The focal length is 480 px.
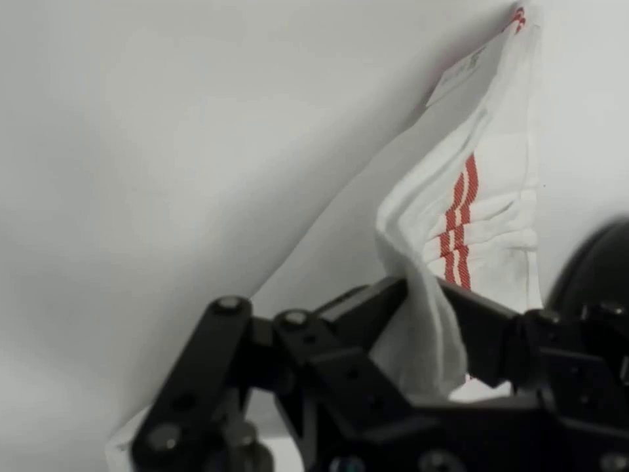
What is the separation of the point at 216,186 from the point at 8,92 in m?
0.098

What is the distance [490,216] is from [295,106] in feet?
0.560

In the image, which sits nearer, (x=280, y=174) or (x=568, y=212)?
(x=280, y=174)

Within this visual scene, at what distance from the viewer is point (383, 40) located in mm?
285

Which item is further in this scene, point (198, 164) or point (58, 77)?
point (198, 164)

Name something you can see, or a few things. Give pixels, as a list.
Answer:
- cloth (362, 210)

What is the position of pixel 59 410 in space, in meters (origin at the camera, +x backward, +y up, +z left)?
(-0.234, -0.085, 0.124)

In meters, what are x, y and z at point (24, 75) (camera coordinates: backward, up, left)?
(-0.199, 0.066, 0.120)

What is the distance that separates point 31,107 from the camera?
0.663 feet

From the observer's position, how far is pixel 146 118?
226 millimetres

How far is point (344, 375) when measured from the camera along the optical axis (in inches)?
3.83

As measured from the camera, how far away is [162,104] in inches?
9.01

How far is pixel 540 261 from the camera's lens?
0.416m

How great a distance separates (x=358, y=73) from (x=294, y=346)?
210mm

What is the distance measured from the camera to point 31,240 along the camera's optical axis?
0.695 ft

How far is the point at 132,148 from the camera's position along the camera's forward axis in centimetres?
22.6

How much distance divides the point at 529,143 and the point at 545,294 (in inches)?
5.95

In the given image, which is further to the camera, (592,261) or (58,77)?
(592,261)
